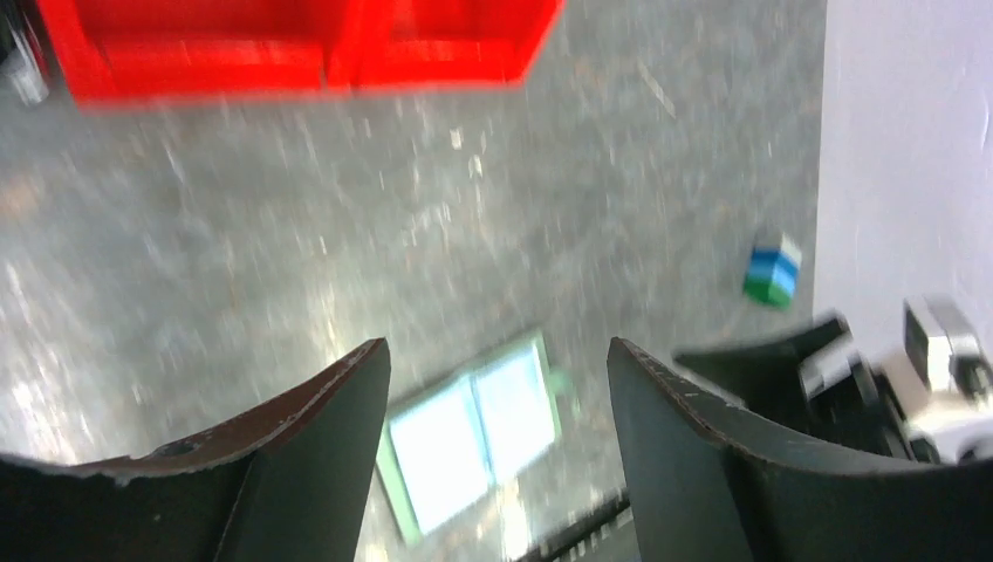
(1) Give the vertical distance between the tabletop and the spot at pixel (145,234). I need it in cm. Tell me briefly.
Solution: It's 0.0 cm up.
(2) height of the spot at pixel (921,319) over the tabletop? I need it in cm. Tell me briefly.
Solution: Its height is 22.7 cm.
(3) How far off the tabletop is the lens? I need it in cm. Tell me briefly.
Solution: It's 30.8 cm up.
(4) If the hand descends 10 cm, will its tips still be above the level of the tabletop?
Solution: Yep
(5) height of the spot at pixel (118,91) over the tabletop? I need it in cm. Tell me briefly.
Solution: It's 3.7 cm up.
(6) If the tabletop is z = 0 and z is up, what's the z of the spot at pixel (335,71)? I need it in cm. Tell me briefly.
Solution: It's 3.7 cm up.
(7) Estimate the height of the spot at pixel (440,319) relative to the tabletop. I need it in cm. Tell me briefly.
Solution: Its height is 0.0 cm.
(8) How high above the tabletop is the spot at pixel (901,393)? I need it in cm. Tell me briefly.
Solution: Its height is 22.1 cm.
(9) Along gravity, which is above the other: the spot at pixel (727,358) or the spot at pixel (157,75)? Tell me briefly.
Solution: The spot at pixel (727,358) is higher.
